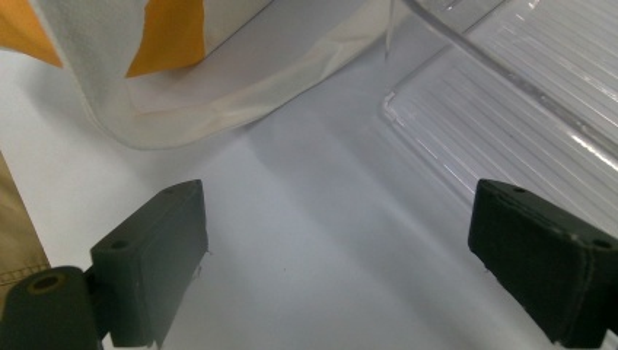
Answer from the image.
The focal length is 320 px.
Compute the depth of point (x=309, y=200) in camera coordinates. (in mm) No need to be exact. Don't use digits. One hundred fifty-seven millimetres.
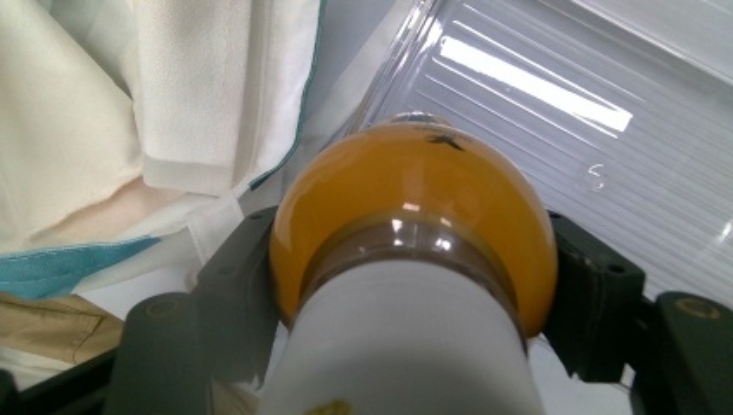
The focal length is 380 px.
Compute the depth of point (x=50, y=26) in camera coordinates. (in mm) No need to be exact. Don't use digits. Two hundred ten millimetres.
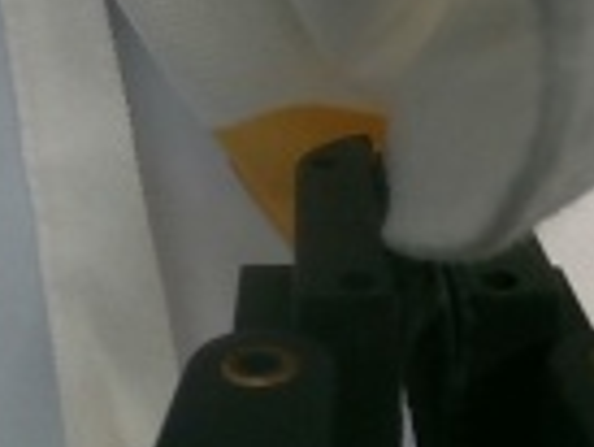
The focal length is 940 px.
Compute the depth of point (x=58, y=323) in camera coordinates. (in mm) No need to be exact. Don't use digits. One hundred seventy-one millimetres.
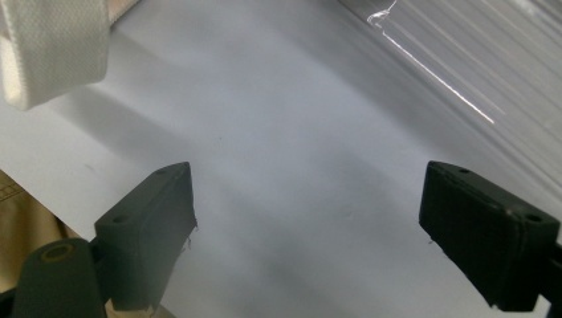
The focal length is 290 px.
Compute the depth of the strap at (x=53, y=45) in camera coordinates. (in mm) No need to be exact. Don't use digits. Eighty-four millimetres.
